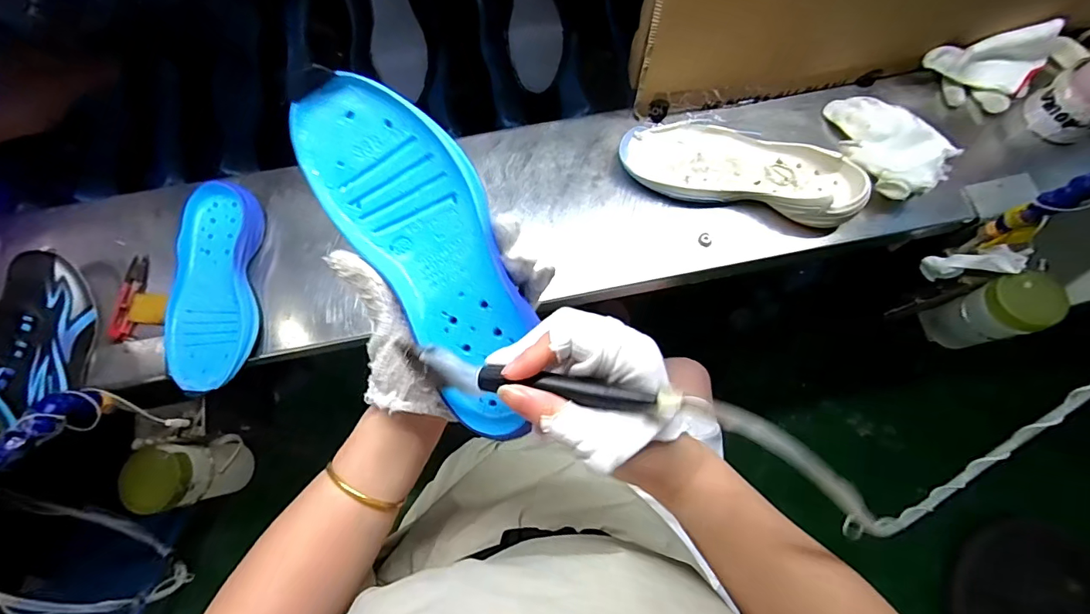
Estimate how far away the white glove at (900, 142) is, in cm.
58.7
